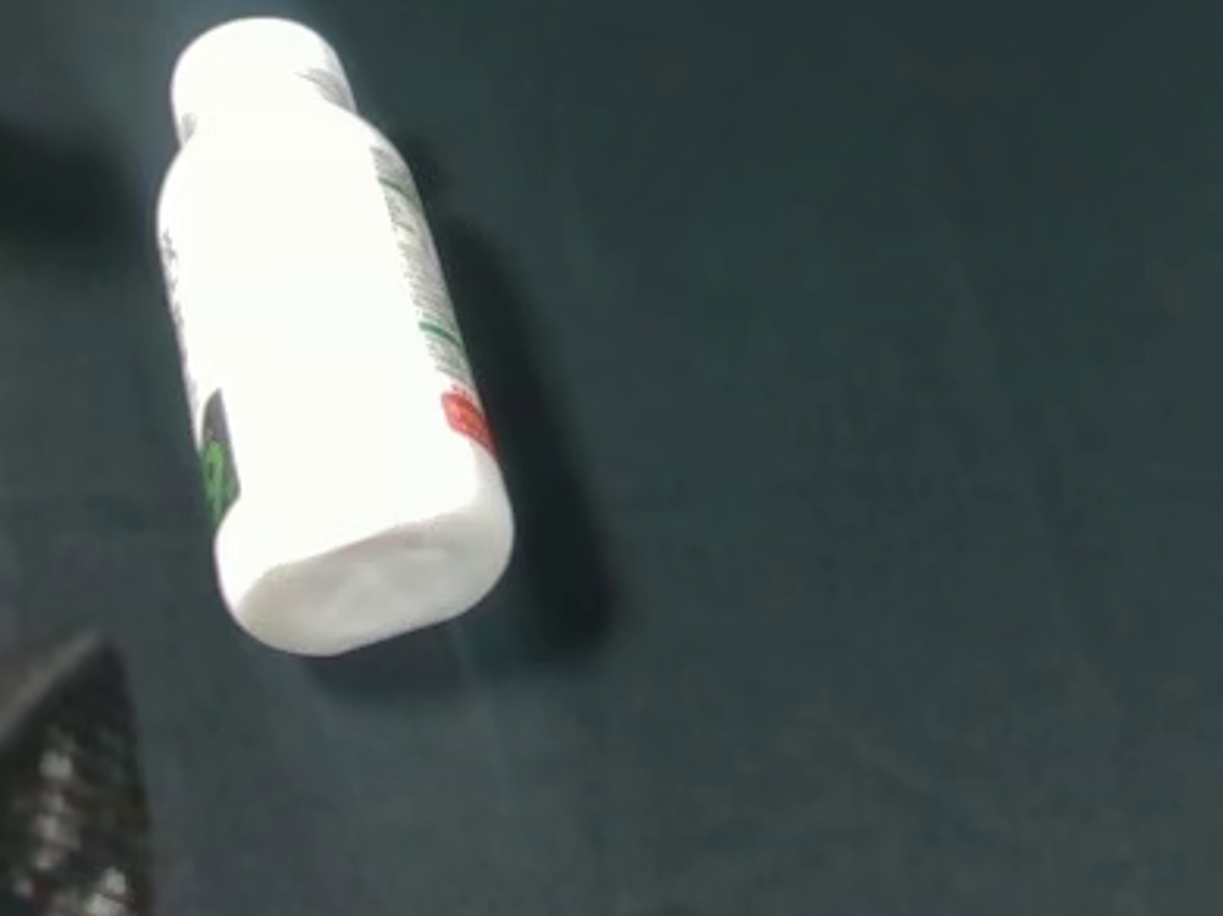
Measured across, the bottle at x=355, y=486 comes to 2.1 in.
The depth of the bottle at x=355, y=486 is 14.6 in.
